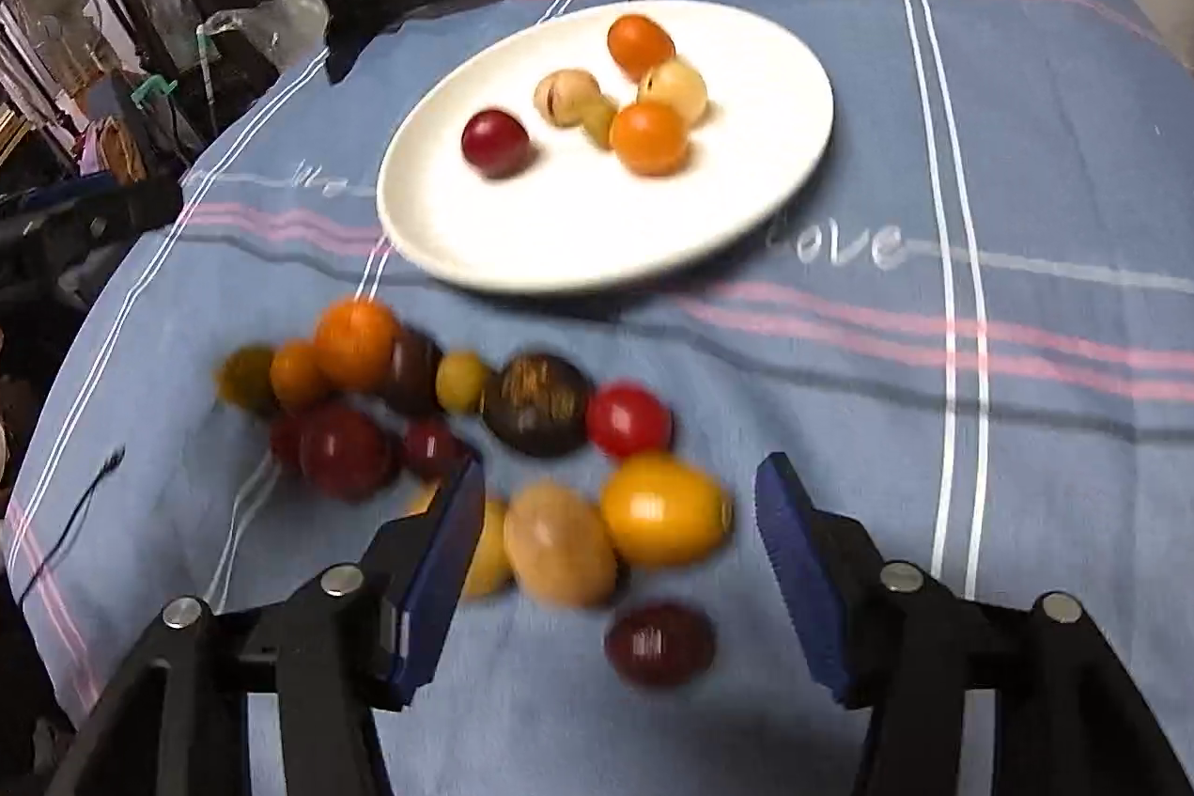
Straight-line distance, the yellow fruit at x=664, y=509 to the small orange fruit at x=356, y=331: 16 cm.
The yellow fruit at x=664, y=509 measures 4 cm across.
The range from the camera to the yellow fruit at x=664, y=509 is 17 cm.
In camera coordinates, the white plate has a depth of 29 cm.
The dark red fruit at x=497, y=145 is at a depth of 30 cm.
